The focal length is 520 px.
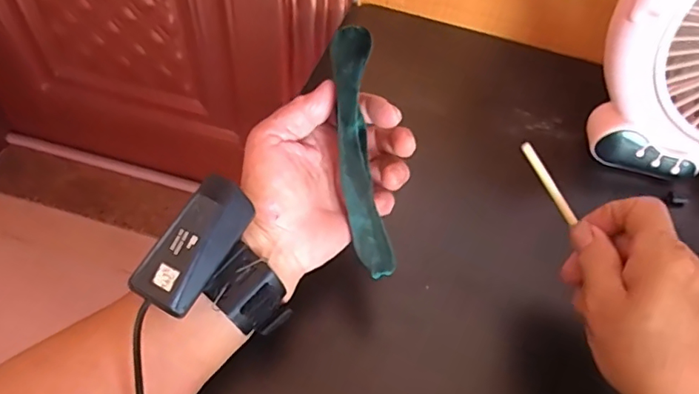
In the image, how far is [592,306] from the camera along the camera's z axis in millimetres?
290

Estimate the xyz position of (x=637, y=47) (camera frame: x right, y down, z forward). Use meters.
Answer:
(0.211, -0.110, 0.381)

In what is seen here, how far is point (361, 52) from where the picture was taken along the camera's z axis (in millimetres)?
299

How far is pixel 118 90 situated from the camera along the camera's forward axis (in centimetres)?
115.9

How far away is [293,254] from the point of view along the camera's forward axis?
12.22 inches

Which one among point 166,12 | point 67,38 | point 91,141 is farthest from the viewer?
point 91,141

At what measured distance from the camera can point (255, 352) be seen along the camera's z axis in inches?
14.59

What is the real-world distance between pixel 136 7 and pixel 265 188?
0.768 metres

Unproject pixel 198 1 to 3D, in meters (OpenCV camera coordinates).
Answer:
(-0.252, -0.325, 0.866)

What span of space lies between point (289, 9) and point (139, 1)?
0.437m

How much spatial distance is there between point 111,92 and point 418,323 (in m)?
0.921

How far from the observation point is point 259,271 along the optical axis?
0.296 metres

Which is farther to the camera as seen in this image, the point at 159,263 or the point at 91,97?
the point at 91,97

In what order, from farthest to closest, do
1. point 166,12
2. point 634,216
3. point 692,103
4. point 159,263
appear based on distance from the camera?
point 166,12, point 692,103, point 634,216, point 159,263

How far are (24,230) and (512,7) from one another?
1301 mm

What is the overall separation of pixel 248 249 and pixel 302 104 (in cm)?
9.2

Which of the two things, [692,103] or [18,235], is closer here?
[692,103]

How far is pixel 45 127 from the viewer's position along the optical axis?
1.357 meters

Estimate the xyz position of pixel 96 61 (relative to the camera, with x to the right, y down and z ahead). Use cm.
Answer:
(-51.3, -27.4, 105.6)

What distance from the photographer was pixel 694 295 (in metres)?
0.268

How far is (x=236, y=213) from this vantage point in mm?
273

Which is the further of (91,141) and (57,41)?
(91,141)

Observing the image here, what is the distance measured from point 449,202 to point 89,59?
81.1 cm
